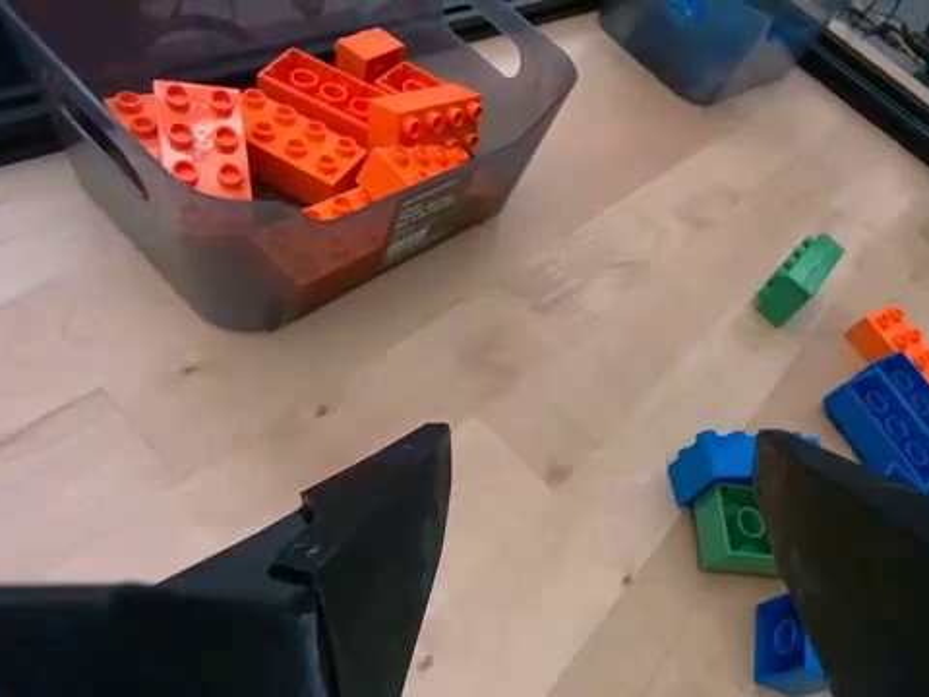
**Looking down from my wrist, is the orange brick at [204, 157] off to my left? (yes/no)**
yes

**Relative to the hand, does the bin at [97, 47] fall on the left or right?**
That's left.

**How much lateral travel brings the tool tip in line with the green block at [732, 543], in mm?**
That's 68 millimetres right.

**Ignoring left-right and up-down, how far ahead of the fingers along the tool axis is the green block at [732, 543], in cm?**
I'd say 12.5 centimetres.

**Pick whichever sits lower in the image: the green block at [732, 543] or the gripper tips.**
In the image, the green block at [732, 543] appears lower than the gripper tips.

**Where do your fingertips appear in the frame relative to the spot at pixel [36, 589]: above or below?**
In the frame, the fingertips are above the spot at pixel [36, 589].

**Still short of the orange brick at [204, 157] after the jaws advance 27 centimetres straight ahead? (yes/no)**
no

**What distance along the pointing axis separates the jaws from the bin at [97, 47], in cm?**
The bin at [97, 47]: 18.4 centimetres.

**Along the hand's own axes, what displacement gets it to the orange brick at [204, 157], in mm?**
You'd move 155 millimetres left, 44 millimetres up and 178 millimetres forward.

